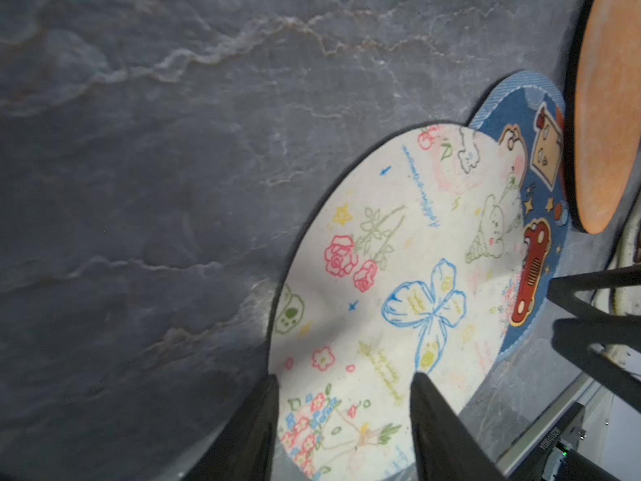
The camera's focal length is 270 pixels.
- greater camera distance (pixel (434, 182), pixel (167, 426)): pixel (434, 182)
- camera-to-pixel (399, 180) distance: 0.114 meters
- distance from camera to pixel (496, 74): 0.139 meters
